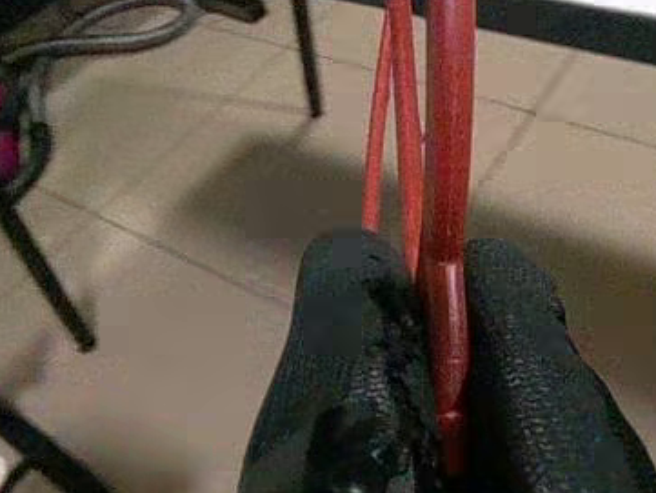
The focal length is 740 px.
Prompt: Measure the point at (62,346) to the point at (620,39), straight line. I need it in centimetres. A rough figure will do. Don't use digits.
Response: ninety-eight centimetres

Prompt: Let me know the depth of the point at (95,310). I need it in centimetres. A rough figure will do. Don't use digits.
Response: one hundred eight centimetres

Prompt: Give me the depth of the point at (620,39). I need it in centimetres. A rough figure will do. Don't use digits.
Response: twenty centimetres

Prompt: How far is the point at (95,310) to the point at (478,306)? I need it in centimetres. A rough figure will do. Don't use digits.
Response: one hundred seven centimetres

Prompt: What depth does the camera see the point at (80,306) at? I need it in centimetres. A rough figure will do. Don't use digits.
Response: one hundred nine centimetres

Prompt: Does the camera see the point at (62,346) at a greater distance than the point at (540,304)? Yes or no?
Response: yes

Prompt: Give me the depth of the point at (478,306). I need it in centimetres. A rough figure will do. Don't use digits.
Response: seven centimetres

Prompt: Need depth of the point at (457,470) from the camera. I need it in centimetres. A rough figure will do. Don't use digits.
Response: seven centimetres

